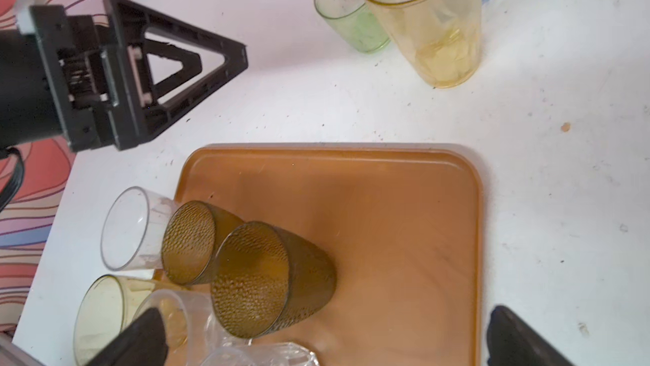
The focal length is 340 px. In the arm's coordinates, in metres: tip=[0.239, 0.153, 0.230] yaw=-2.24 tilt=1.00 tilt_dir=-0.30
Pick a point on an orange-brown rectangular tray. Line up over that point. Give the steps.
Orange-brown rectangular tray: pixel (388, 208)
Spot straight below the gripper: (452, 307)
Error right in the image ≈ -0.045 m
Error up in the image ≈ 0.079 m
Image right, in the arm's axes = (cos(yaw), sin(yaw)) = (cos(-2.24), sin(-2.24)) = (-0.620, -0.784)
Image up, in the arm's axes = (-sin(yaw), cos(yaw)) = (0.784, -0.620)
Move = error right × image right + error up × image up = -0.045 × (-0.620, -0.784) + 0.079 × (0.784, -0.620) = (0.090, -0.014) m
Goal = tip + move = (0.239, 0.153) + (0.090, -0.014) = (0.329, 0.139) m
Length of the move = √(0.090² + (-0.014)²) = 0.091 m
Lined up before the move (within 0.02 m)? 0.091 ≥ 0.02, so no
